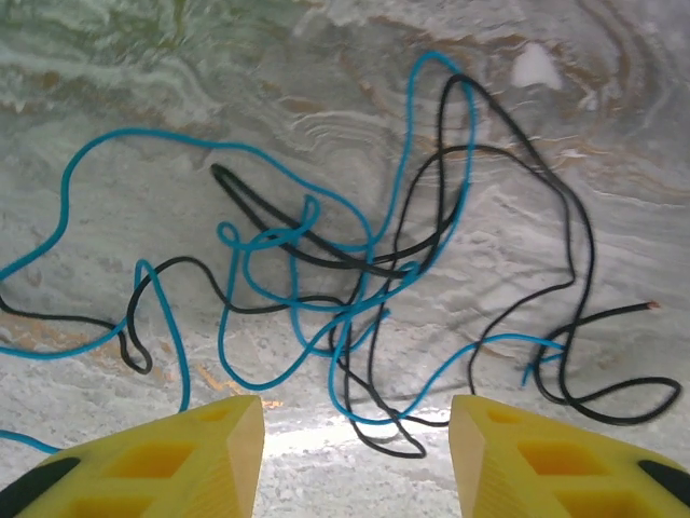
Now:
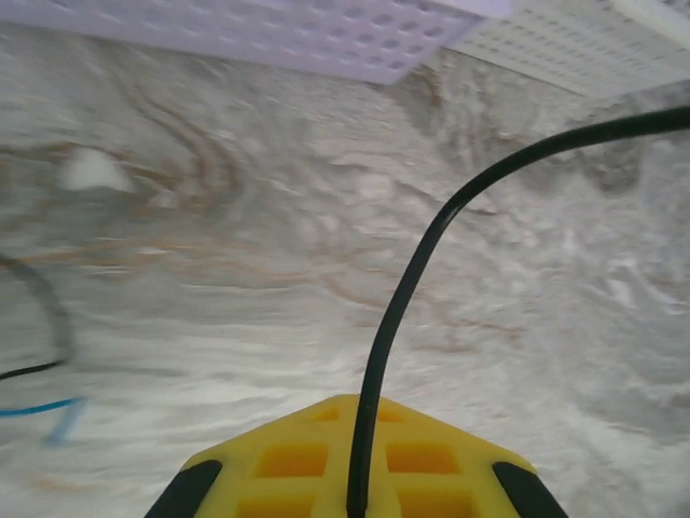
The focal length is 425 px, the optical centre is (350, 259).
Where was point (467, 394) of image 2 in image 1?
out of view
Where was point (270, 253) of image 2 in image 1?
[674, 166]
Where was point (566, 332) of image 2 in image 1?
out of view
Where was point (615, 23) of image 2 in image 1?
out of view
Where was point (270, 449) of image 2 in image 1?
on the gripper
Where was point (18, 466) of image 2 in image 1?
[469, 331]
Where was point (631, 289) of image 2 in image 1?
out of view
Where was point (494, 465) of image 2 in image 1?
on the gripper
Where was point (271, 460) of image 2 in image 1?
on the gripper
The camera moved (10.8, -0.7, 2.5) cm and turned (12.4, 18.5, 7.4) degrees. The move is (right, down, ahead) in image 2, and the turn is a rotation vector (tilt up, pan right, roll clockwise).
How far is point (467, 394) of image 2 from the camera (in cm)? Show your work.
Match in image 1: out of view, so can't triangulate
Depth ~ 23.6 cm
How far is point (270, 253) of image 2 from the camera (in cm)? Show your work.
Match in image 1: (674, 166)
Lens distortion: small
Corrected for the turn = (674, 166) rotated by (-12.4, -18.5, -7.4) degrees = (483, 241)
Disparity in x = 483 - 270 = 213 px
Pixels from centre = 483 - 350 = 133 px
Depth = (focal length * move right - pixels from centre * move ahead) / disparity = (425 * 10.8 - 133 * 2.5) / 213 = (4590 - 332.5) / 213 = 4257.5 / 213 = 20.0 cm
